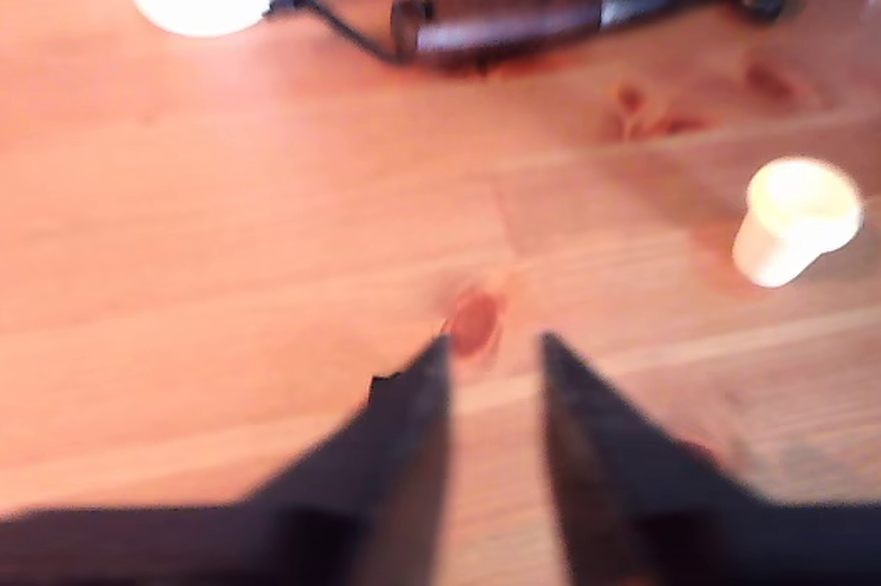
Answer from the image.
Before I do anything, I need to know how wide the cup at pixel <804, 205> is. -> 4.9 centimeters
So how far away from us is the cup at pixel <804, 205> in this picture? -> 26.8 centimeters
